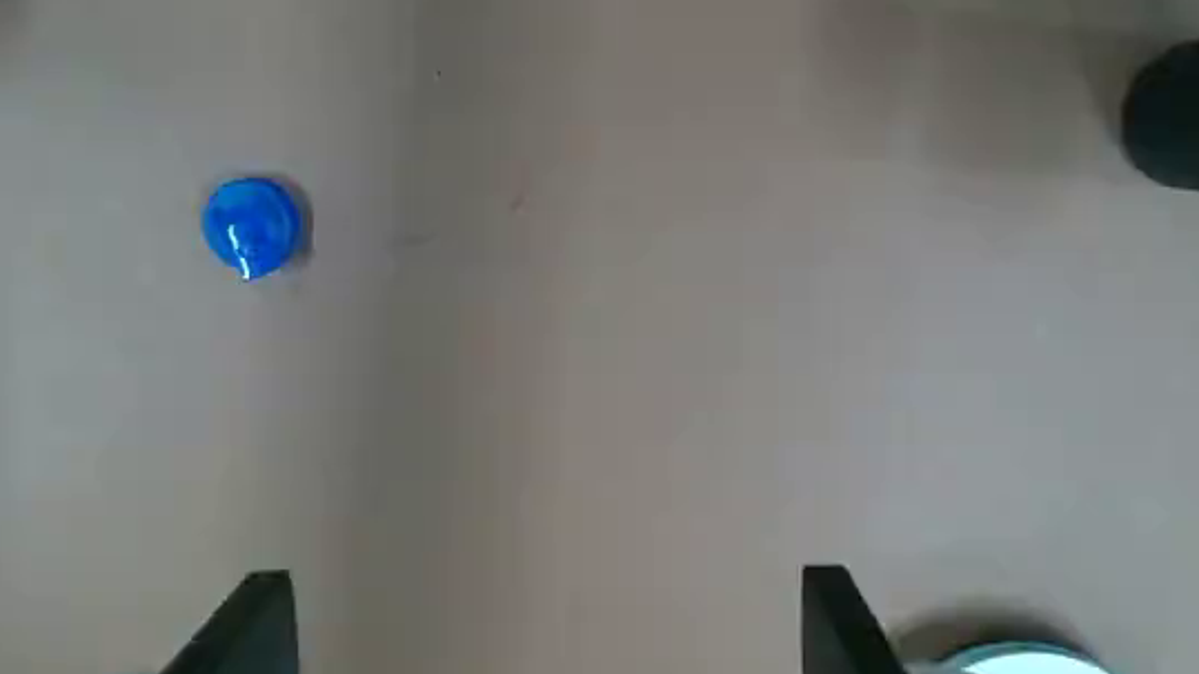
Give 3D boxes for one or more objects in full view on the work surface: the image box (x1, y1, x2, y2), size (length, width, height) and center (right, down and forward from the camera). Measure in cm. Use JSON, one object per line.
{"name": "blue plastic cap", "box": [202, 178, 303, 280], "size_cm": [6.1, 5.3, 4.1], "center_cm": [-22.3, -7.4, 55.9]}

